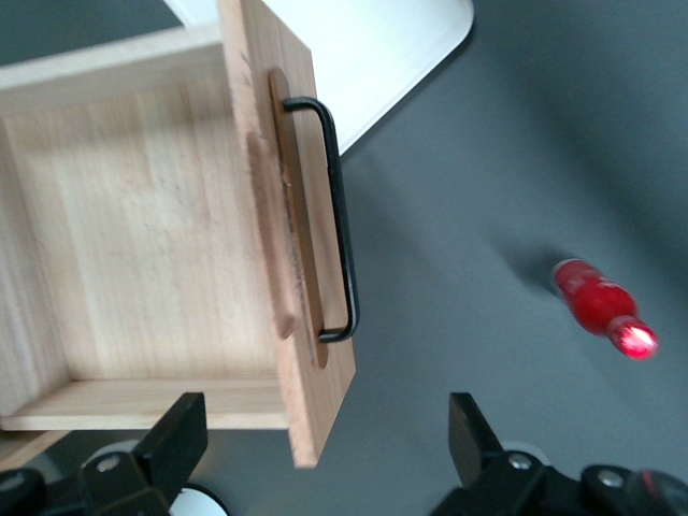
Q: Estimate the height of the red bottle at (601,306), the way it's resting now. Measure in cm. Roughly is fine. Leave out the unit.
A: 18
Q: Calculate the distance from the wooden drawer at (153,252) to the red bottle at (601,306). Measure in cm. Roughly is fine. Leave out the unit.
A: 41
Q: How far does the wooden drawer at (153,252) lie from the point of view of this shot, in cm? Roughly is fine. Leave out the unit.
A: 38
